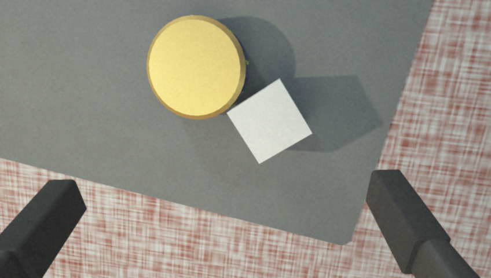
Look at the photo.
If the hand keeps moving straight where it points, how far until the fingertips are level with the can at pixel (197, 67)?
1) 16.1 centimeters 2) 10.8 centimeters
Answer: 1
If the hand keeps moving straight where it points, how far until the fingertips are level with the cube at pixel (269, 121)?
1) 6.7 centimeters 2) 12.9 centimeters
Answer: 2
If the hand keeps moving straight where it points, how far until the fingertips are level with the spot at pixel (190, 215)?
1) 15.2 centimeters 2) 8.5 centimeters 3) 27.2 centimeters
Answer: 1
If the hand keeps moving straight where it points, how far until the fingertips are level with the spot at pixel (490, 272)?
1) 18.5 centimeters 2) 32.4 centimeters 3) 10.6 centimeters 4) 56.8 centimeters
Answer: 3
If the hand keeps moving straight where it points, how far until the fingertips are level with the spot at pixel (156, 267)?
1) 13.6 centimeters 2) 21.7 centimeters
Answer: 1
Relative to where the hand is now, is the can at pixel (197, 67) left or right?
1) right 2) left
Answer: 2
